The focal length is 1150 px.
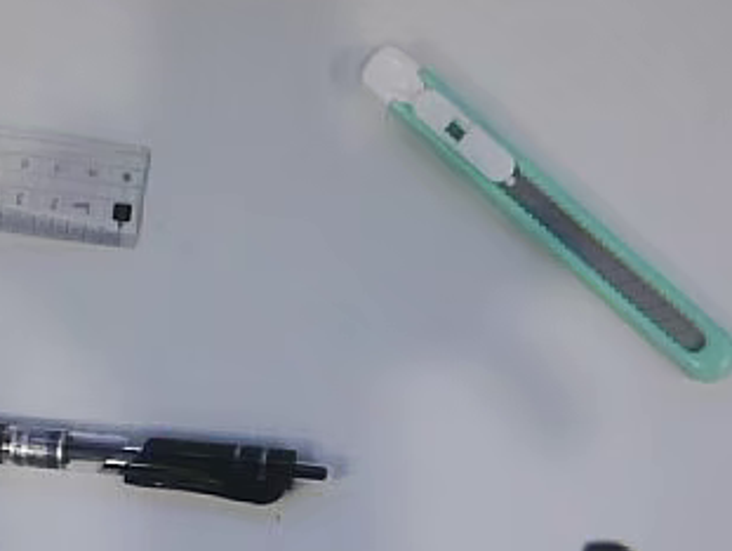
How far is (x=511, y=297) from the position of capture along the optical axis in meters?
0.326

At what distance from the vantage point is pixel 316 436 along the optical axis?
0.325 m

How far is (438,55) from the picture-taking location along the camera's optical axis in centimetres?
33.6

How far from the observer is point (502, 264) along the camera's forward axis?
327mm

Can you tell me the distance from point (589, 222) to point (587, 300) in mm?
22

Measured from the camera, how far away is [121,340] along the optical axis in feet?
1.088

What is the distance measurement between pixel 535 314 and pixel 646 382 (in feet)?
0.114

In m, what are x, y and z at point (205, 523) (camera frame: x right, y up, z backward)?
(-0.045, -0.071, -0.324)

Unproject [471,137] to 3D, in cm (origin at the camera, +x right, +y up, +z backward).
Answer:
(2.9, 3.7, -31.9)

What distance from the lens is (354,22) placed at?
33.9cm

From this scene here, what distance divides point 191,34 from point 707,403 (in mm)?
179

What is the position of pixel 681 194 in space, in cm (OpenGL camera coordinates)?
(8.6, 2.2, -32.7)

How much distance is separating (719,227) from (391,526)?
0.121 meters

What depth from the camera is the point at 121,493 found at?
32.6cm

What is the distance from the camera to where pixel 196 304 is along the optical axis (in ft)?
1.088

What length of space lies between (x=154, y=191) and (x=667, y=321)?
14.8 centimetres

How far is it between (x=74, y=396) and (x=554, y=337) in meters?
0.138

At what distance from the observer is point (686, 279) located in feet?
1.062
